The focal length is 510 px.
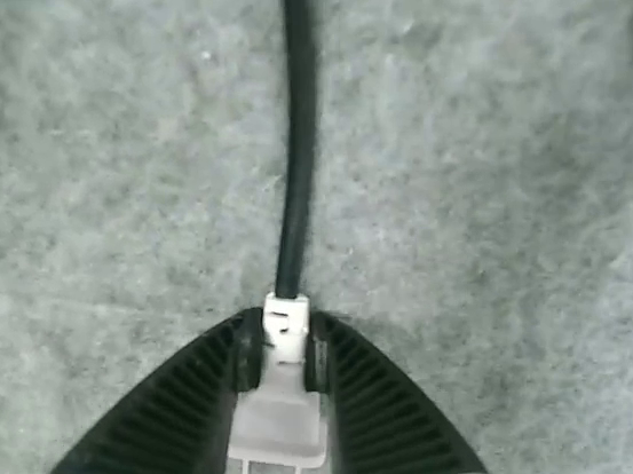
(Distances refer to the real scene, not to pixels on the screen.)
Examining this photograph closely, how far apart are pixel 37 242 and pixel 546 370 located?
0.122 m

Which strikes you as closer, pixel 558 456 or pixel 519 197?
pixel 519 197

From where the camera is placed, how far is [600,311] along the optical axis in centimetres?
12.6

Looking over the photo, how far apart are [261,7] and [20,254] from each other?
0.225ft

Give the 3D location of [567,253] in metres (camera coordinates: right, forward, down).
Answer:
(0.057, 0.119, 0.004)

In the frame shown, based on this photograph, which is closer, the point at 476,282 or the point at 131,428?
the point at 131,428

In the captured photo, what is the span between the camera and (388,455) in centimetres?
8.4

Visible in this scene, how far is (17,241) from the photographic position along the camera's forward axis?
4.10 inches

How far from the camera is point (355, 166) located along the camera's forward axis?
106mm

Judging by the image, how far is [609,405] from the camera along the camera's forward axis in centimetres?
13.8

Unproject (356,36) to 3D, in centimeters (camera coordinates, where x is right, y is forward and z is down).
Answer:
(0.7, 9.7, -3.7)

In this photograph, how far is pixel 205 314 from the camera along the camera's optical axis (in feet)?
0.377

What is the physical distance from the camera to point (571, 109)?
0.348ft

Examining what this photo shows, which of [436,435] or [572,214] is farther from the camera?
[572,214]

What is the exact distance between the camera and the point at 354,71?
0.324 ft

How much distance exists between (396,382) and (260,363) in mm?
31

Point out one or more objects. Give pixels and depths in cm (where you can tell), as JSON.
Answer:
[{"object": "black cord", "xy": [299, 142]}, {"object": "two-prong plug", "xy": [277, 410], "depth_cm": 12.1}]
